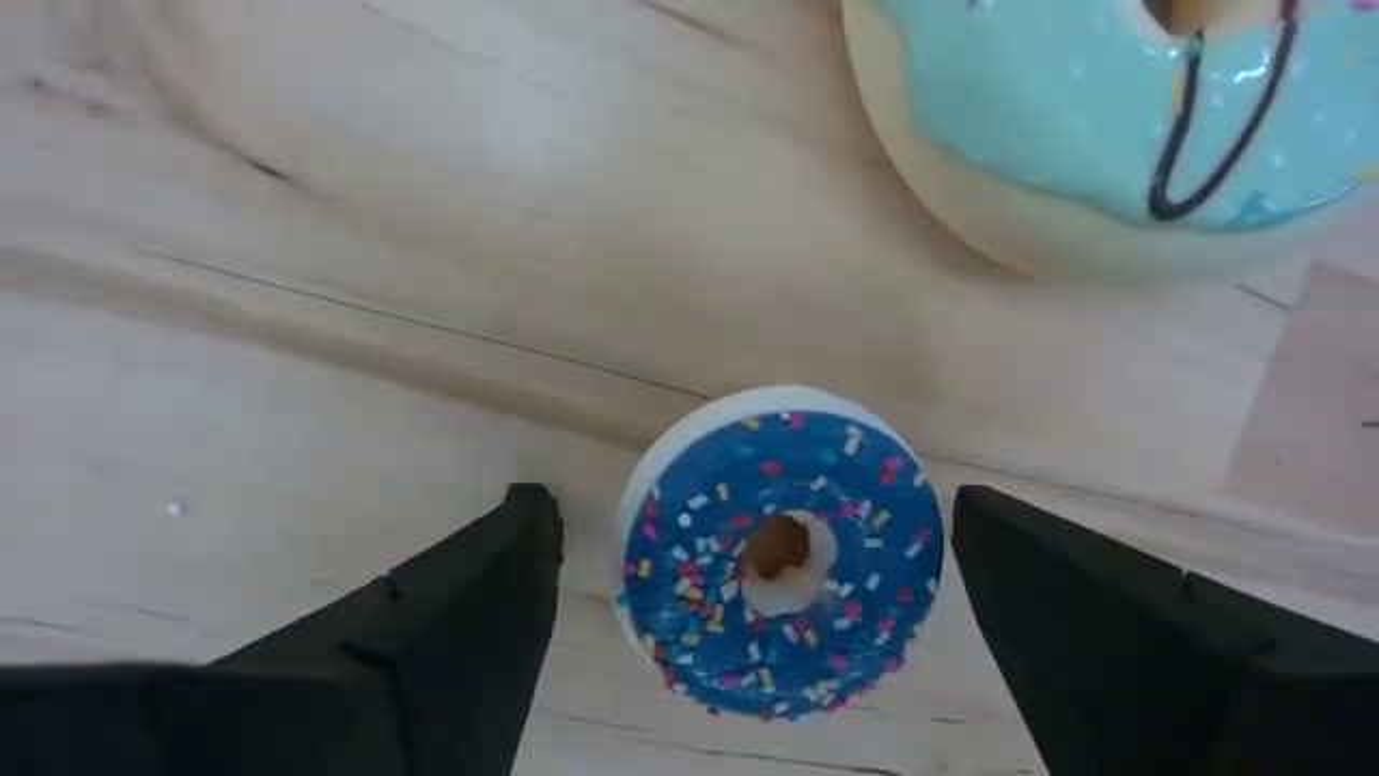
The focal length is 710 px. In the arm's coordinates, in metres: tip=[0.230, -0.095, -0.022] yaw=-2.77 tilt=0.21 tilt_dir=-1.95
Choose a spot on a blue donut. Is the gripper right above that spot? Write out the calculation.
Blue donut: at (783, 667)
Where the gripper would land: (760, 515)
Offset right in the picture: about -0.003 m
Offset up in the picture: about -0.011 m
Picture right, in the arm's axes = (cos(yaw), sin(yaw)) = (cos(-2.77), sin(-2.77)) = (-0.932, -0.363)
Picture up, in the arm's axes = (-sin(yaw), cos(yaw)) = (0.363, -0.932)
Move = offset right * picture right + offset up * picture up = -0.003 * (-0.932, -0.363) + (-0.011) * (0.363, -0.932) = (-0.001, 0.011) m
Target = tip + move = (0.230, -0.095) + (-0.001, 0.011) = (0.229, -0.084) m
Length of the move = sqrt((-0.001)^2 + 0.011^2) = 0.011 m
Lined up (within 0.02 m)? 0.011 < 0.02, so yes
